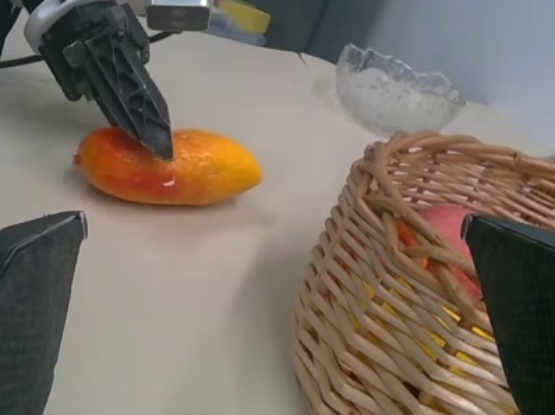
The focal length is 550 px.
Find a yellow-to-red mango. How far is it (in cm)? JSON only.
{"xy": [211, 169], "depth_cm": 31.9}
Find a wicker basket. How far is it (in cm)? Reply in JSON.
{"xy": [398, 364], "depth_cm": 19.5}
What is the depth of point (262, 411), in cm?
23.0
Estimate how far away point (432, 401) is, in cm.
18.7
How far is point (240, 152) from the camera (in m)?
0.34
